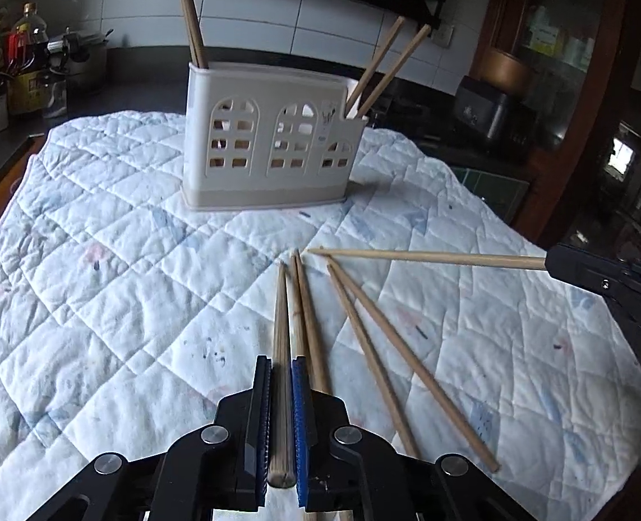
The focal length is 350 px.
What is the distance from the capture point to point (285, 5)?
940mm

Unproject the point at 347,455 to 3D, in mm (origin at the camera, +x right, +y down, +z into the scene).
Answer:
(7, 42, 67)

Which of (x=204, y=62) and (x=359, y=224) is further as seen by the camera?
(x=359, y=224)

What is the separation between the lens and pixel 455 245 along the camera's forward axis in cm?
41.2

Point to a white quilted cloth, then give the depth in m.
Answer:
(99, 309), 0.209 m

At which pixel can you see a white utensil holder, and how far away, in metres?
[272,147], 0.323 metres

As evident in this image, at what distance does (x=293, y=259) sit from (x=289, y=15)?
1.08 m

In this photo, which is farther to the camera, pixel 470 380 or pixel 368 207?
pixel 368 207

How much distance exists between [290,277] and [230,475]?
0.738 feet

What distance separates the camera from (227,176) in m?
0.33

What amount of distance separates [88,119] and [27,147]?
0.457 feet

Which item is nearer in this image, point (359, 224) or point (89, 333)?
point (89, 333)

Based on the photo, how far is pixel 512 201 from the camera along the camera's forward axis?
1.16 meters

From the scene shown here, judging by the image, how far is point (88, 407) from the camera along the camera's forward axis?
0.502 feet

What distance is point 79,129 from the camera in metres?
0.46

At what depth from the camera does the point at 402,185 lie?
51.9cm

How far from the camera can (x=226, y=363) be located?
0.21 metres

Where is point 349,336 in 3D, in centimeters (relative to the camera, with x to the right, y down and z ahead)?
(2.2, 5.6, 25.2)

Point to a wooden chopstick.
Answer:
(280, 309)

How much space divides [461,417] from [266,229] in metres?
0.24
